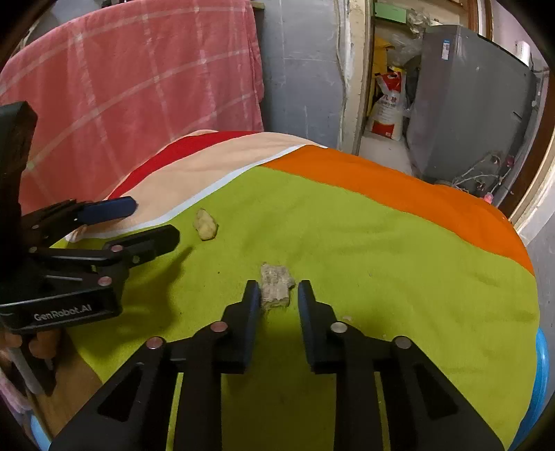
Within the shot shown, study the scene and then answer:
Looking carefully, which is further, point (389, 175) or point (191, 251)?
point (389, 175)

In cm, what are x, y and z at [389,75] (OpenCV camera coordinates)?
(71.1, -97.1, 92.1)

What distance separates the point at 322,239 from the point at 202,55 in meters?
0.35

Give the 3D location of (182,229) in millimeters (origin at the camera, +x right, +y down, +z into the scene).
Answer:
(-73, -1, 157)

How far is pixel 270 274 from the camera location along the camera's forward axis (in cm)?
12.8

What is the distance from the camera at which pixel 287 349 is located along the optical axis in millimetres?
101

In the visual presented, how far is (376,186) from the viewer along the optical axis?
167 mm

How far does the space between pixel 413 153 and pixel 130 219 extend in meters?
1.27

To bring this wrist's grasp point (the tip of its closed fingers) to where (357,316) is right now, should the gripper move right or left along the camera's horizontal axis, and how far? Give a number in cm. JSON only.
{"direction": "right", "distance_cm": 4.5}

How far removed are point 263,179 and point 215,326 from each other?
12.9cm

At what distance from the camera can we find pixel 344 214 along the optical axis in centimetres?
15.0

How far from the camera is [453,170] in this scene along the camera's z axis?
0.69 metres

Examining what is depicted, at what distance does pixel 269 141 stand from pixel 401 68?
1.43 metres

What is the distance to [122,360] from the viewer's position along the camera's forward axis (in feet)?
0.28

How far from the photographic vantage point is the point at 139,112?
21.1cm

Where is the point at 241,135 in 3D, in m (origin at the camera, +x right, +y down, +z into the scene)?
(-0.043, -0.122, 0.250)

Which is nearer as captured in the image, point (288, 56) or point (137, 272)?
point (137, 272)

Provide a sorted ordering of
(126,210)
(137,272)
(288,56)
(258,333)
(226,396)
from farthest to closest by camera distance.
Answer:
(288,56), (126,210), (137,272), (258,333), (226,396)

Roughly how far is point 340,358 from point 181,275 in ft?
0.37

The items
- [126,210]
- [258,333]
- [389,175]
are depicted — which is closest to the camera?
[258,333]

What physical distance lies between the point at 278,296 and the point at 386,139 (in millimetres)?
1457

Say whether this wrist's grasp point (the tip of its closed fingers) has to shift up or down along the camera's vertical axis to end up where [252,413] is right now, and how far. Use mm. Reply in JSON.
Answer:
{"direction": "down", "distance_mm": 57}

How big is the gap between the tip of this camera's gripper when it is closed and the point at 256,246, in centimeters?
3.2

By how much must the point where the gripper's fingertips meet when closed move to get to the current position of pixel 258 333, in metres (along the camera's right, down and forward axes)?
(-0.011, 0.020, -0.021)

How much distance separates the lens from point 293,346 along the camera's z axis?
0.10 metres

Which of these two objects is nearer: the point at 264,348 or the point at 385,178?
the point at 264,348

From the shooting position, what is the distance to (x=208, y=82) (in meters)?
0.29
